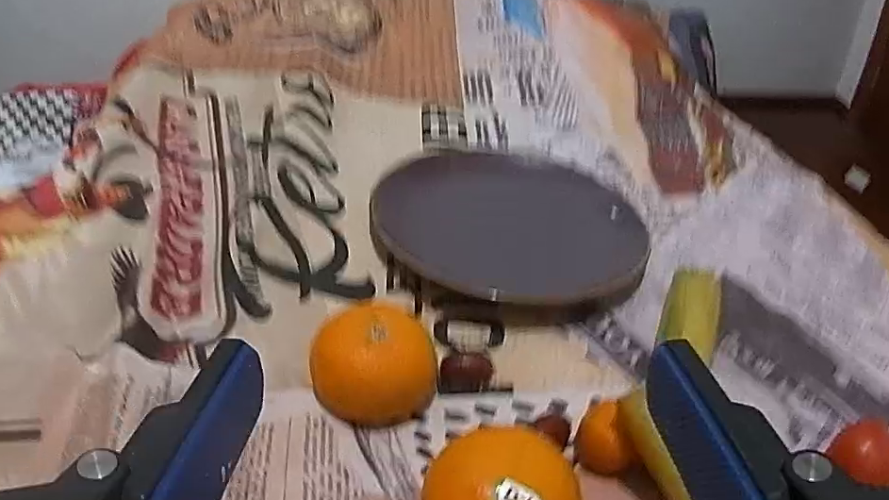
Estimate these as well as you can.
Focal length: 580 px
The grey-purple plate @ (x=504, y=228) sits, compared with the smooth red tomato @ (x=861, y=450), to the left in the photo.
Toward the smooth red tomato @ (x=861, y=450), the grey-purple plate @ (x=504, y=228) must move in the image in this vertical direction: down.
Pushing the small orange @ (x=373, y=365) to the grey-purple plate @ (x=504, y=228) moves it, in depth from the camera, farther
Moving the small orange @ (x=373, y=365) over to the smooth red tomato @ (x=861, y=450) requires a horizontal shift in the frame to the right.
